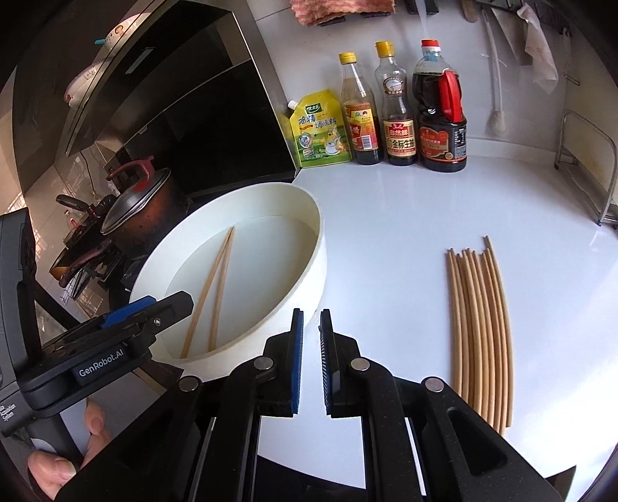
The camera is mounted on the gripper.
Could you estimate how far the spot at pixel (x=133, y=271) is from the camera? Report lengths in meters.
0.379

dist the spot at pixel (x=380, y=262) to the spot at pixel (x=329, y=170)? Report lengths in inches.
11.8

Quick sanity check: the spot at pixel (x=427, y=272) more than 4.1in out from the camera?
yes

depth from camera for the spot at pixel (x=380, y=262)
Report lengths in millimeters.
288

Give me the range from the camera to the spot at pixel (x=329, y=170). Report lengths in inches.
19.7

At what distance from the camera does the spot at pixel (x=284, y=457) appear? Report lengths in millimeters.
164

